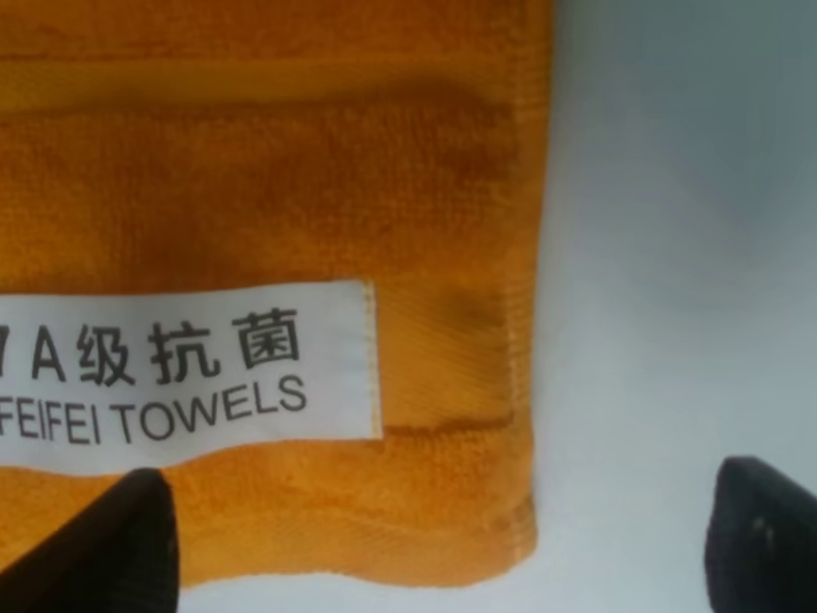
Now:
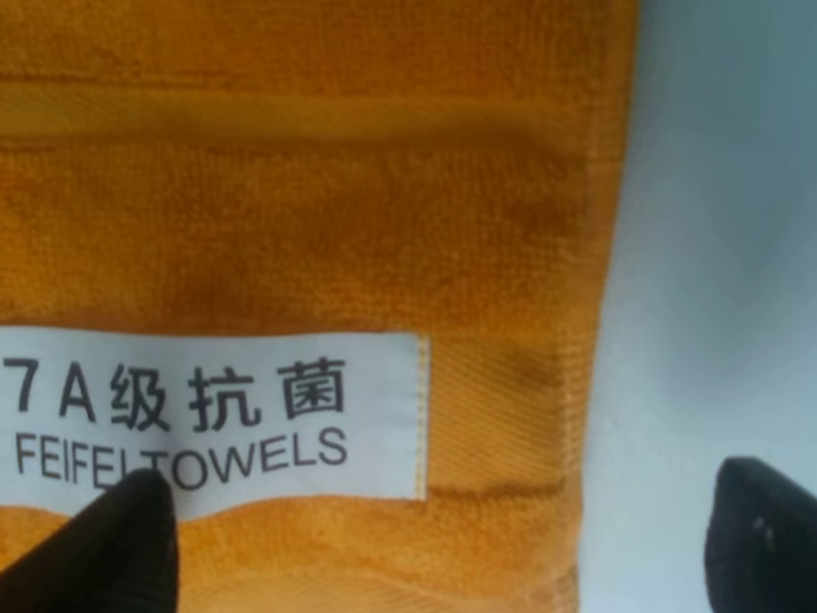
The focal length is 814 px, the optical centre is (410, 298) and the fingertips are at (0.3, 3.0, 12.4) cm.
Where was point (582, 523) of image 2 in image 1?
[534, 453]
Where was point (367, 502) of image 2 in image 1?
[329, 444]
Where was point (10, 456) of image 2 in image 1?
out of view
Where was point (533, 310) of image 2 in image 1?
[471, 253]
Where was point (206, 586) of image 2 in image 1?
[185, 534]
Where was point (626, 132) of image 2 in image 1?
[550, 79]
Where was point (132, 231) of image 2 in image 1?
[88, 198]
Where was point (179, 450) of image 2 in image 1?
[145, 403]
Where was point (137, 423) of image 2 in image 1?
[105, 380]
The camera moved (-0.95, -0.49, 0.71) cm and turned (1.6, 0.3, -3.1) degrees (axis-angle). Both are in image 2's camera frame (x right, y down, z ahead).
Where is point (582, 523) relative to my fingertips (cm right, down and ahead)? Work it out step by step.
In image 1: (534, 453)
Lens distortion: small
Corrected for the turn = (534, 453) rotated by (-1.6, -0.3, 3.1) degrees = (521, 483)
Parallax in x = 521 - 582 = -61 px
Pixels from centre = 521 - 410 = 111 px
Depth = (focal length * move right - pixels from centre * move ahead) / parallax = (814 * (-0.95) - 111 * 0.71) / (-61) = (-773.3 - 78.81) / (-61) = -852.11 / (-61) = 14.0 cm
Right of the camera = (x - centre x) * depth / focal length = (582 - 410) * 14.0 / 814 = 3.0 cm
Down from the camera = (y - centre y) * depth / focal length = (523 - 298) * 14.0 / 814 = 3.9 cm
Offset = (right, down, depth) - fingertips = (3.0, 3.9, 14.0) - (0.3, 3.0, 12.4) = (2.7, 0.9, 1.6) cm
Between the fingers? maybe
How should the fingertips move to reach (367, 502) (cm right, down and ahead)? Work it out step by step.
In image 1: (329, 444)
Lens distortion: small
Corrected for the turn = (329, 444) rotated by (-1.6, -0.3, 3.1) degrees = (316, 463)
Parallax in x = 316 - 367 = -51 px
Pixels from centre = 316 - 410 = -94 px
Depth = (focal length * move right - pixels from centre * move ahead) / parallax = (814 * (-0.95) - (-94) * 0.71) / (-51) = (-773.3 - (-66.74)) / (-51) = -706.56 / (-51) = 13.9 cm
Right of the camera = (x - centre x) * depth / focal length = (367 - 410) * 13.9 / 814 = -0.7 cm
Down from the camera = (y - centre y) * depth / focal length = (502 - 298) * 13.9 / 814 = 3.5 cm
Offset = (right, down, depth) - fingertips = (-0.7, 3.5, 13.9) - (0.3, 3.0, 12.4) = (-1.0, 0.5, 1.5) cm
Between the fingers? maybe
